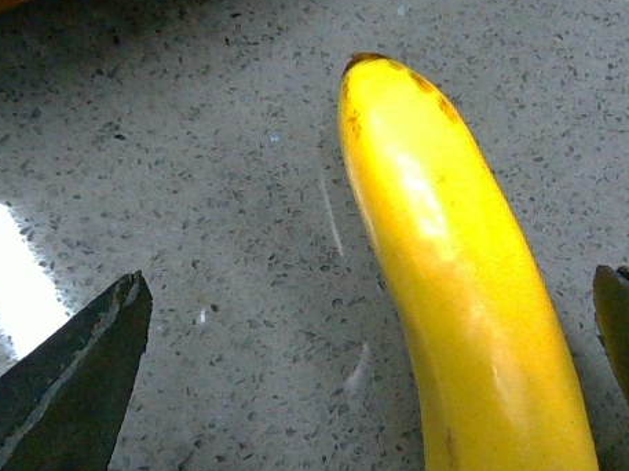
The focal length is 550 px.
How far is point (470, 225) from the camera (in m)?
0.130
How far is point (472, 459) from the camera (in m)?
0.119
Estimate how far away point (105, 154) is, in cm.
15.8
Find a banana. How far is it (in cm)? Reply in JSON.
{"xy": [504, 417], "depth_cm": 11.8}
